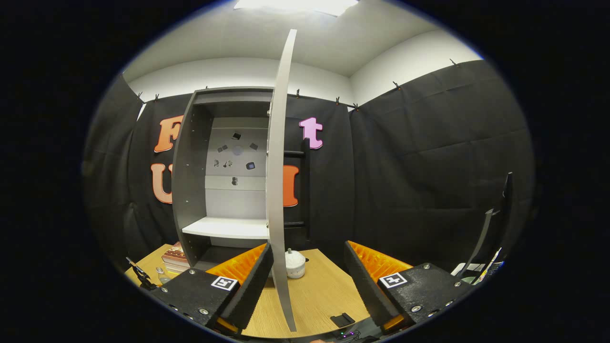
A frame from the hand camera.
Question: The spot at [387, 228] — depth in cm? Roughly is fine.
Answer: roughly 80 cm

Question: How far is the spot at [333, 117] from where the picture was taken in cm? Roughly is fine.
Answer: roughly 125 cm

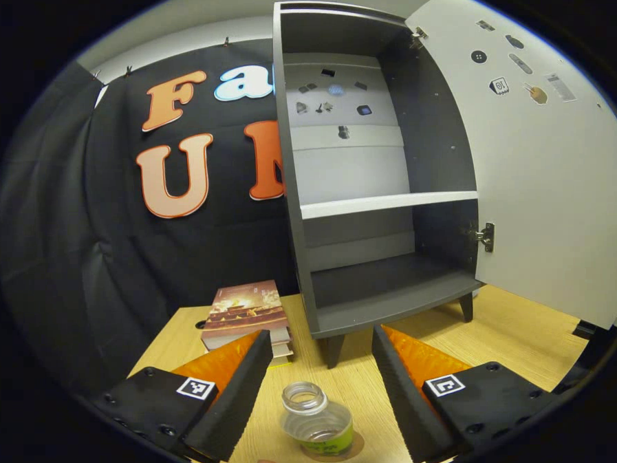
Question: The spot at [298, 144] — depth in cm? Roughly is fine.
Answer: roughly 55 cm

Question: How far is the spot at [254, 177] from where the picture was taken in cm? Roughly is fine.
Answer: roughly 70 cm

